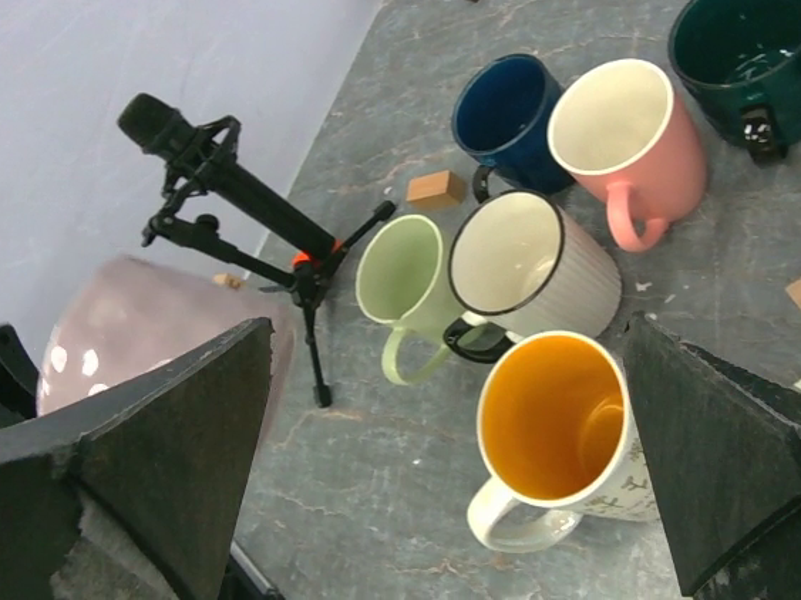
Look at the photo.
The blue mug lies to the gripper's right.
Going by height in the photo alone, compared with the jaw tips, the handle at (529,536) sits lower.
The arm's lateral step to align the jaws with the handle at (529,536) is 1.9 in to the right.
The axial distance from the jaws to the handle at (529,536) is 0.9 in.
